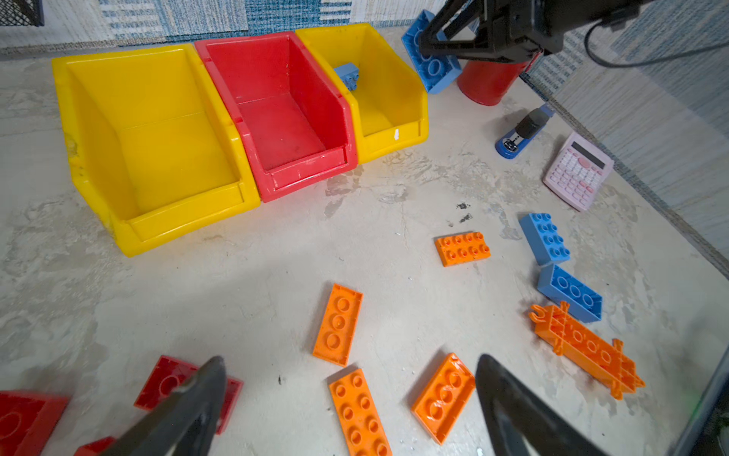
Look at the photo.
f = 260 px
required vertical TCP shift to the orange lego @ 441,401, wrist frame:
15.2 cm down
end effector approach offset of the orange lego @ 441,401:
7.4 cm
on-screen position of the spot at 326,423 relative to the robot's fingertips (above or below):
below
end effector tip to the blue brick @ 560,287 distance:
32.2 cm
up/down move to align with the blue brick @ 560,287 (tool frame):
11.3 cm down
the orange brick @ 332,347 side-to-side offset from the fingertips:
1.4 cm to the left
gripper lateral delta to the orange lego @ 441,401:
8.4 cm to the right
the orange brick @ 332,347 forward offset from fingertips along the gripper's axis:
9.9 cm
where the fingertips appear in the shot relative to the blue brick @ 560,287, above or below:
below
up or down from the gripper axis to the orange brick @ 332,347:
down
